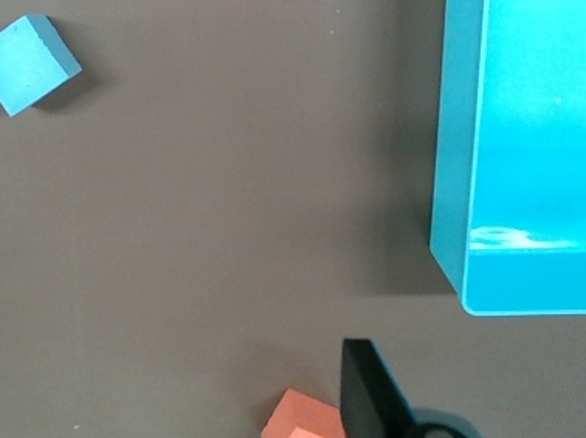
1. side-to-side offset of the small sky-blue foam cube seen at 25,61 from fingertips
left: 13.6 cm
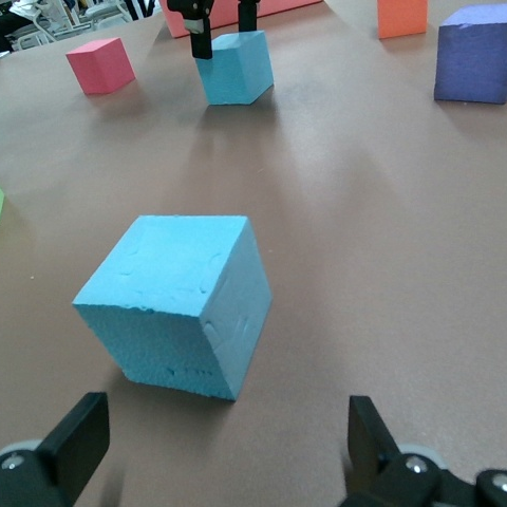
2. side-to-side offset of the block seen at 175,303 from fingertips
left: 2.0 cm
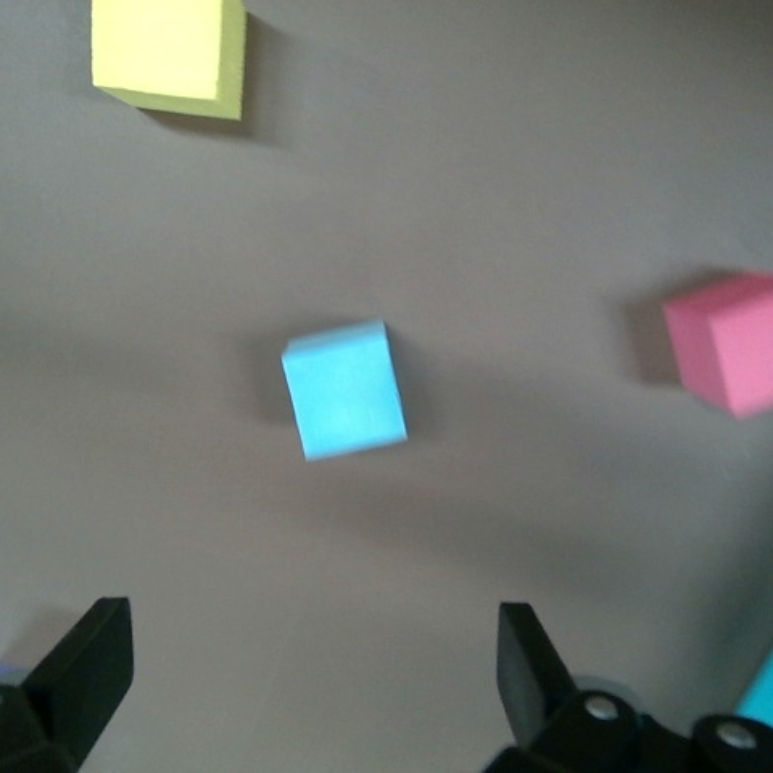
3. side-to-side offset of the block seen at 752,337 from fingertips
right: 23.0 cm
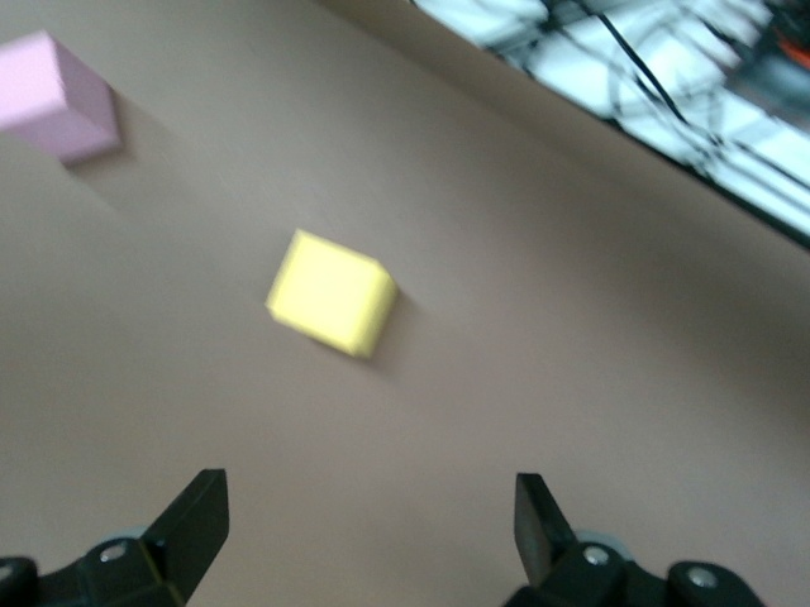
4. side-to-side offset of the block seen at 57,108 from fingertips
left: 25.6 cm
